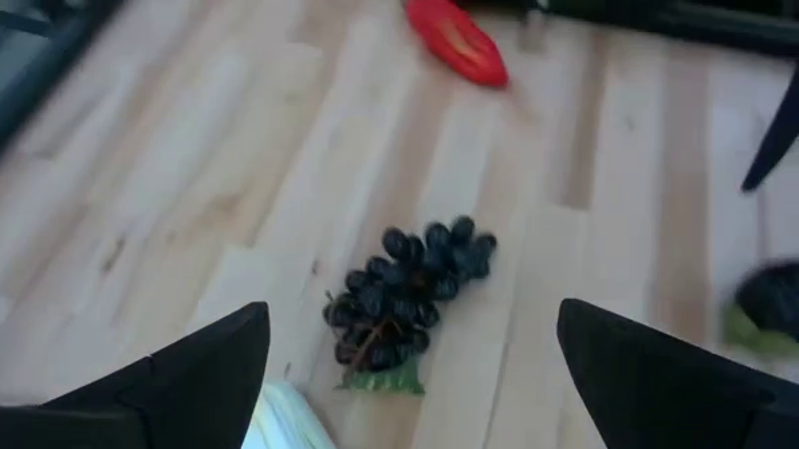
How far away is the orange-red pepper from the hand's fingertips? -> around 34.9cm
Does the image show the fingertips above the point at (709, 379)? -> yes
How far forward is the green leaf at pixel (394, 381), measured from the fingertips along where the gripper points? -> around 11.5cm
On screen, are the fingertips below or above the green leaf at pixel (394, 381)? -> above
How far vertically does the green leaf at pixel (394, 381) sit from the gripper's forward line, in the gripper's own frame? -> 10.6cm down
